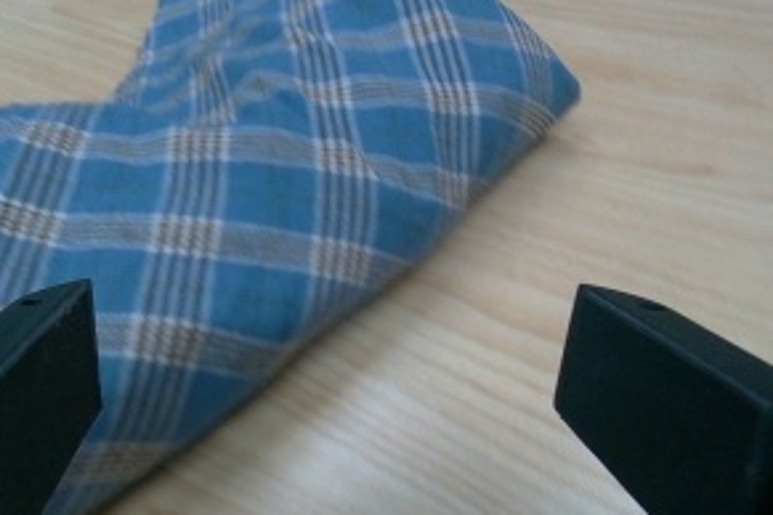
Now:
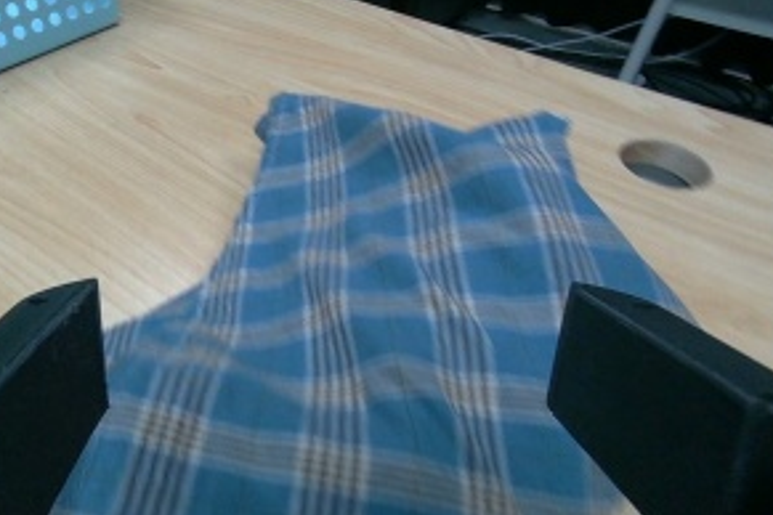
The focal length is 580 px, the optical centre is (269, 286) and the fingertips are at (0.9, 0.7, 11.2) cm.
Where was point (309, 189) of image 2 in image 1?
[202, 12]
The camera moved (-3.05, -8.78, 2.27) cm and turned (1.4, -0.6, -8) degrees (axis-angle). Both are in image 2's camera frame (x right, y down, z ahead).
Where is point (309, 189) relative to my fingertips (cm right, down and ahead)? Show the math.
Match in image 1: (202, 12)
Lens distortion: small
With the camera's turn undone = (202, 12) rotated by (-1.4, 0.6, 8) degrees = (246, 23)
Disparity in y = 23 - 189 = -166 px
Pixels from centre = 23 - 286 = -263 px
Depth = (focal length × move down - pixels from centre × move ahead) / disparity = (580 × (-8.78) - (-263) × 2.27) / (-166) = (-5092.4 - (-597.01)) / (-166) = -4495.39 / (-166) = 27.1 cm
Right of the camera = (x - centre x) × depth / focal length = (309 - 269) × 27.1 / 580 = 1.9 cm
Down from the camera = (y - centre y) × depth / focal length = (189 - 286) × 27.1 / 580 = -4.5 cm
Offset = (right, down, depth) - fingertips = (1.9, -4.5, 27.1) - (0.9, 0.7, 11.2) = (1.0, -5.2, 15.9) cm
Between the fingers? no
